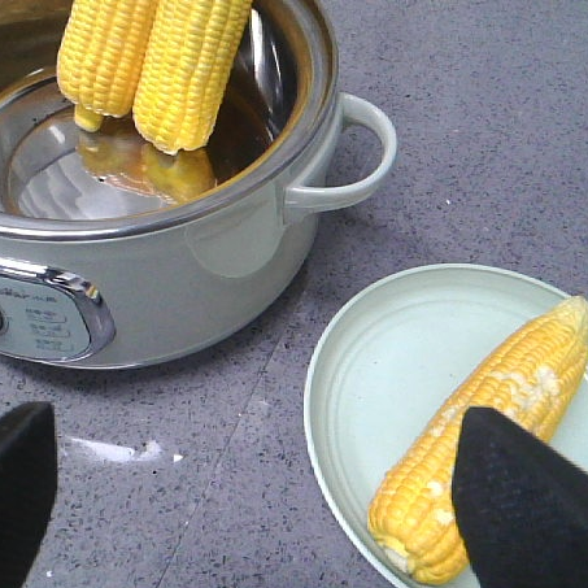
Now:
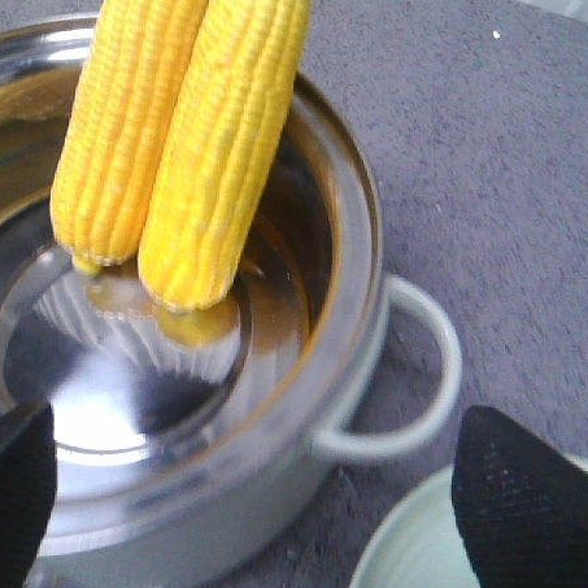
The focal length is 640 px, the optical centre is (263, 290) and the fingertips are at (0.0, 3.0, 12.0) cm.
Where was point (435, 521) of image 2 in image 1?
[382, 316]
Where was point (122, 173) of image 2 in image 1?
[122, 29]
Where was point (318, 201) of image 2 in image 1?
[285, 52]
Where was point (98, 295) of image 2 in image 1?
[95, 152]
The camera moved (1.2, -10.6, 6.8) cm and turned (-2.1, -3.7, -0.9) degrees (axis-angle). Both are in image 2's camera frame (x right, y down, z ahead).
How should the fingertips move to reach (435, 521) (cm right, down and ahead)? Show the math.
Same point in image 1: (382, 316)
Lens distortion: small
Without the rotation = (382, 316) rotated by (2.1, 3.7, 0.9) degrees = (425, 295)
Parallax in y = 295 − 521 = -226 px
Pixels from centre = 295 − 290 = 5 px
Depth = (focal length × move down − pixels from centre × move ahead) / parallax = (640 × (-10.6) − 5 × 6.8) / (-226) = (-6784 − 34) / (-226) = -6818 / (-226) = 30.2 cm
Right of the camera = (x − centre x) × depth / focal length = (435 − 263) × 30.2 / 640 = 8.1 cm
Down from the camera = (y − centre y) × depth / focal length = (521 − 290) × 30.2 / 640 = 10.9 cm
From the fingertips = (right, down, depth) − fingertips = (8.1, 10.9, 30.2) − (0.0, 3.0, 12.0) = (8.1, 7.9, 18.2) cm
Would closing now pinch that exact spot? no
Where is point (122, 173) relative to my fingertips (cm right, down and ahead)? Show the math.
Same point in image 1: (122, 29)
Lens distortion: small
Without the rotation = (122, 29) rotated by (2.1, 3.7, 0.9) degrees = (167, 3)
Parallax in y = 3 − 173 = -170 px
Pixels from centre = 3 − 290 = -287 px
Depth = (focal length × move down − pixels from centre × move ahead) / parallax = (640 × (-10.6) − (-287) × 6.8) / (-170) = (-6784 − (-1951.6)) / (-170) = -4832.4 / (-170) = 28.4 cm
Right of the camera = (x − centre x) × depth / focal length = (122 − 263) × 28.4 / 640 = -6.3 cm
Down from the camera = (y − centre y) × depth / focal length = (173 − 290) × 28.4 / 640 = -5.2 cm
From the fingertips = (right, down, depth) − fingertips = (-6.3, -5.2, 28.4) − (0.0, 3.0, 12.0) = (-6.3, -8.2, 16.4) cm
Would closing now pinch that exact spot? no
